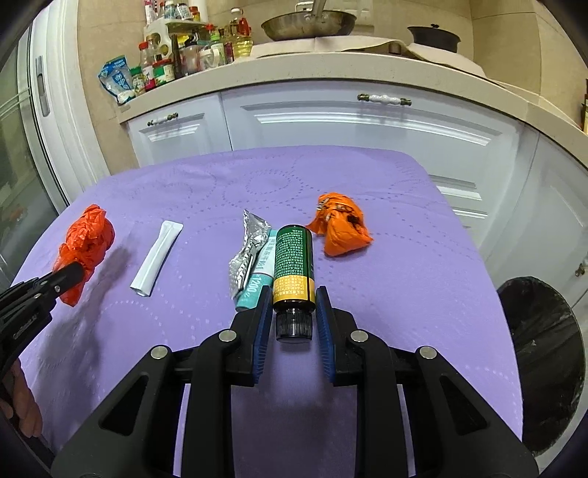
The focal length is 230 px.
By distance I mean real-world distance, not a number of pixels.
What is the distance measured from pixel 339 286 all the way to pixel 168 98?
65.1cm

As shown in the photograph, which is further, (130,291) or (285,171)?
(285,171)

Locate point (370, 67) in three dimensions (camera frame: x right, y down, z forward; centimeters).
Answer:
(15.4, -34.8, 35.1)

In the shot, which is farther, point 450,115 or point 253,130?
point 253,130

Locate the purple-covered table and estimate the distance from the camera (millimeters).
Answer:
(404, 279), 157 millimeters

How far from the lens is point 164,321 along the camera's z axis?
0.145 meters

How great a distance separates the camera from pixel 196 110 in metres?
0.498

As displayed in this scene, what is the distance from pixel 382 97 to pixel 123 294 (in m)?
0.540

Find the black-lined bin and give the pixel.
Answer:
(543, 353)

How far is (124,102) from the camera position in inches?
19.07

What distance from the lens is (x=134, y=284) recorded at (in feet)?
0.522

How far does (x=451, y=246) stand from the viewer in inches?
6.89

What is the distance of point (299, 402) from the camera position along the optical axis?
0.103 meters

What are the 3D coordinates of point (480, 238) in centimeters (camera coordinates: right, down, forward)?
(61.8, 0.3, 56.9)

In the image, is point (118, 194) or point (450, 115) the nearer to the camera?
point (118, 194)

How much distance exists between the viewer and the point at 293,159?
0.330 metres

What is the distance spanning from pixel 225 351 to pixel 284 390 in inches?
2.49

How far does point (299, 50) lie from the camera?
45.1cm

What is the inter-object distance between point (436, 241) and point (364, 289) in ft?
0.304
